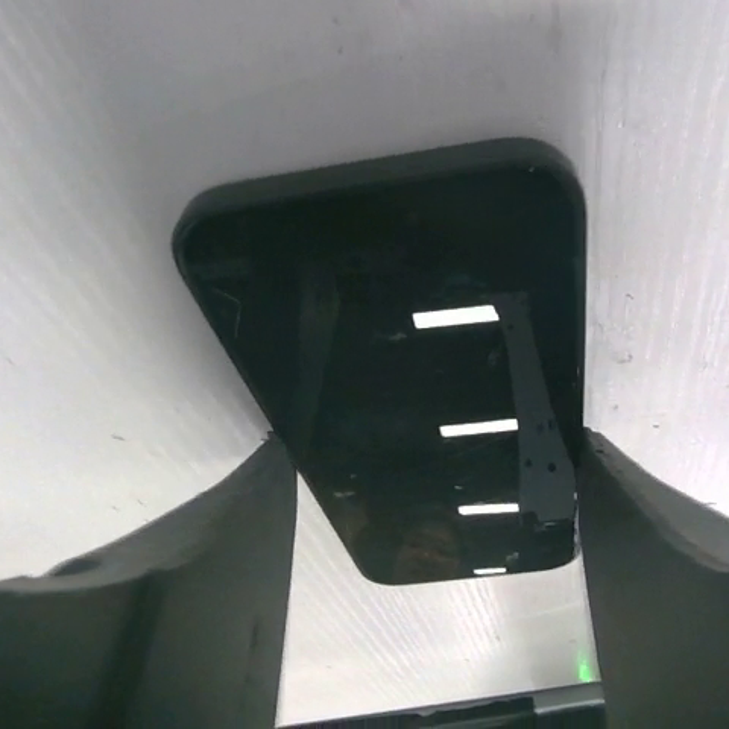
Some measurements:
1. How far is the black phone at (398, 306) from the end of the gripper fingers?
0.049 metres
